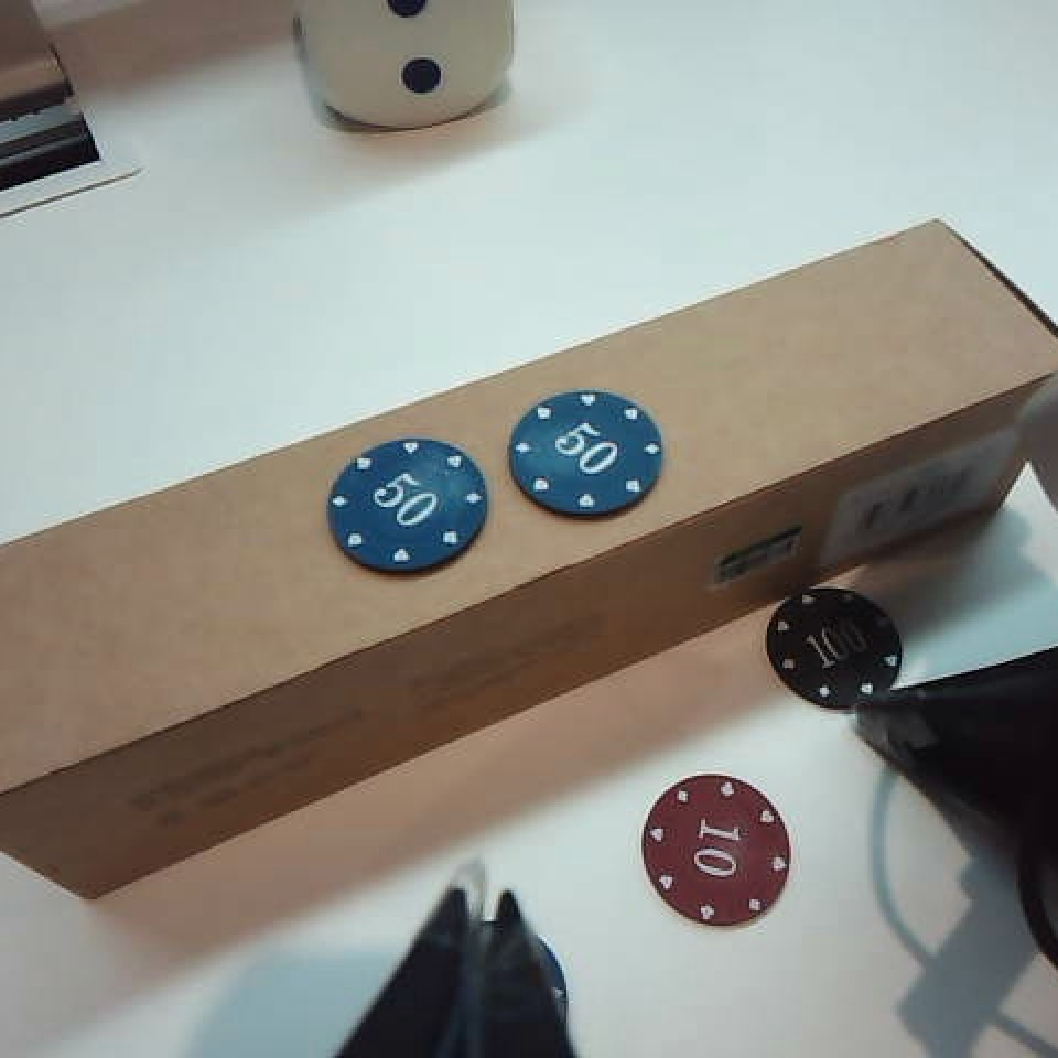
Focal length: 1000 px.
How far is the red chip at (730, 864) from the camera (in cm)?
24.7
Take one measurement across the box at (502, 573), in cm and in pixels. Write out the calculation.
Actual size ≈ 8.9 cm
Endpoints: (441, 395), (546, 697)
Size in pixels = sqrt((546 - 441)^2 + (697 - 395)^2) = 320 px
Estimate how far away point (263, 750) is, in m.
0.239
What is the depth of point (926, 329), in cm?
27.3
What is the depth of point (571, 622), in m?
0.257
